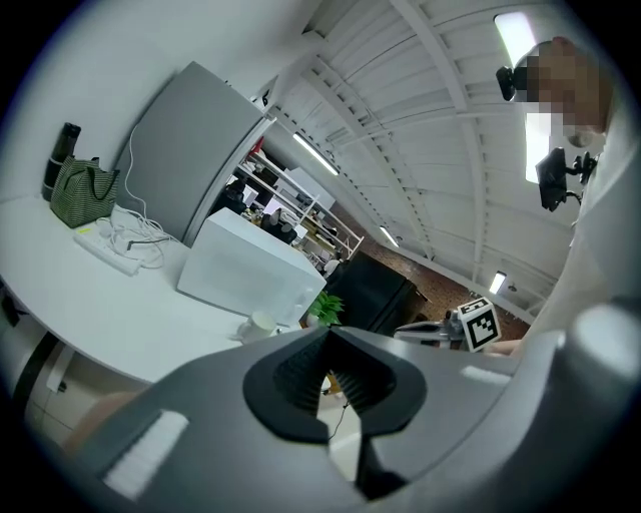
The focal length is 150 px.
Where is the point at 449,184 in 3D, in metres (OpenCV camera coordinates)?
(1.895, -1.057, 1.767)

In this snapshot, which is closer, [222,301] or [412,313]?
[222,301]

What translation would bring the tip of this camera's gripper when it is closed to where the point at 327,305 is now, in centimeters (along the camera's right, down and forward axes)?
(1.2, 19.9, 63.0)

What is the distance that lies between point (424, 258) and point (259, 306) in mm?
5164

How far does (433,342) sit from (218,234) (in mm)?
532

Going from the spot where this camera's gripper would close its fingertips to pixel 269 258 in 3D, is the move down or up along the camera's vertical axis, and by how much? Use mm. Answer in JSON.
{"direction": "up", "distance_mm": 44}

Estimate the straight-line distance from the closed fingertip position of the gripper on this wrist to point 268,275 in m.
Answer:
0.39

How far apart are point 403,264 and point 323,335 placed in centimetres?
530.7

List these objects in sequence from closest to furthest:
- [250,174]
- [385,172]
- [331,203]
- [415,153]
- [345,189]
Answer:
[415,153] → [385,172] → [250,174] → [345,189] → [331,203]

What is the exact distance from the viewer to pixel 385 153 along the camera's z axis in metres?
2.16

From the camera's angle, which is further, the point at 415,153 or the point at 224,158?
the point at 415,153

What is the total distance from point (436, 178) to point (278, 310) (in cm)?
270.8

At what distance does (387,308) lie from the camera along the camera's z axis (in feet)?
2.05

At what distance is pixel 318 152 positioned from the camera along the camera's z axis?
2586mm

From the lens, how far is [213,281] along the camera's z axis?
1.262 ft

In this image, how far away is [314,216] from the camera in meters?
3.76

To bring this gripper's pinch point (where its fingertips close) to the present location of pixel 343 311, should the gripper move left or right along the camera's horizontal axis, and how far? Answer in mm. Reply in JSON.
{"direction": "right", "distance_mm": 98}

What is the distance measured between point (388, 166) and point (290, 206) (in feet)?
7.27

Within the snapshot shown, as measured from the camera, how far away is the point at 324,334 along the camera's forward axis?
0.317 ft

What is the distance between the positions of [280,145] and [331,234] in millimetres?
2804

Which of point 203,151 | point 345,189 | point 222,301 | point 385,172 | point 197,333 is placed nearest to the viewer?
point 197,333

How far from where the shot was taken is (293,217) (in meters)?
1.90

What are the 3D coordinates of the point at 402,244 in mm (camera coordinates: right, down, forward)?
(2617, -333, 4683)

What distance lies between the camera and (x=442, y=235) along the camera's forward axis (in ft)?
9.88

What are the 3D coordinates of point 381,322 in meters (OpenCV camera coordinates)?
(0.260, 0.302, 0.623)

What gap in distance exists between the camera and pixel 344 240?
466.9cm

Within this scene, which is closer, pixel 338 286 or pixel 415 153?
pixel 338 286
